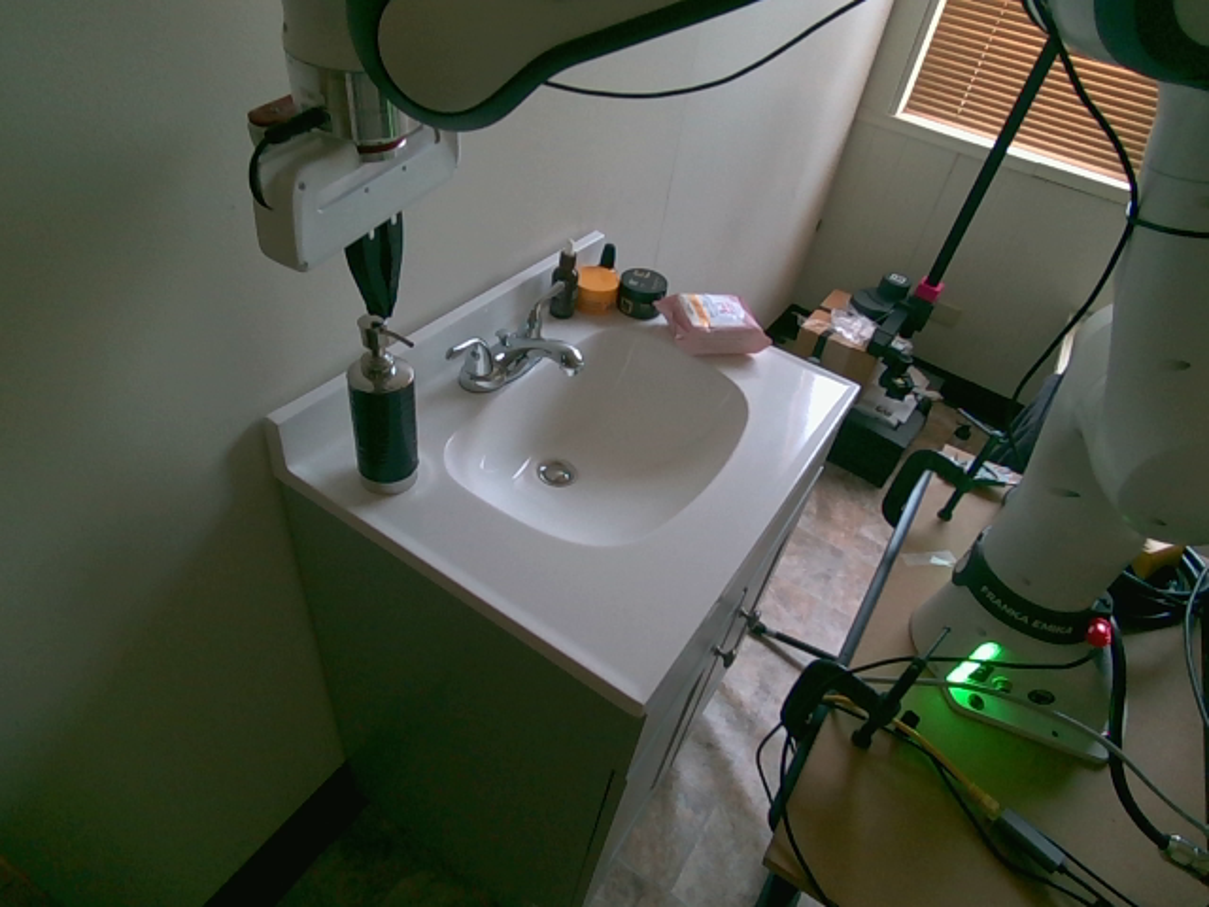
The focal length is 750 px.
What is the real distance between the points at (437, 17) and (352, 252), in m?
0.269
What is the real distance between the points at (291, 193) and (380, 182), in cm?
8.9
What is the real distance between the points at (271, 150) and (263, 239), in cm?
6.6
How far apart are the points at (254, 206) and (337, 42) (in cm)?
12.2
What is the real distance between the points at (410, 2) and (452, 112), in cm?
5.5
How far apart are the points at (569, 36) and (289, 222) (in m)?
0.235
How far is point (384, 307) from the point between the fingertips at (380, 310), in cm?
1.8
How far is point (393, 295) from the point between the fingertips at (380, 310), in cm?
2.2
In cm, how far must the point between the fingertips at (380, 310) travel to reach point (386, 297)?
2.4
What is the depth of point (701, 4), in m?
0.386
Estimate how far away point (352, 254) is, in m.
0.614
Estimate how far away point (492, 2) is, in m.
0.378
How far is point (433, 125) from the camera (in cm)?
42.7
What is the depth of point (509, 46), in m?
0.391
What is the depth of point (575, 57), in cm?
40.1
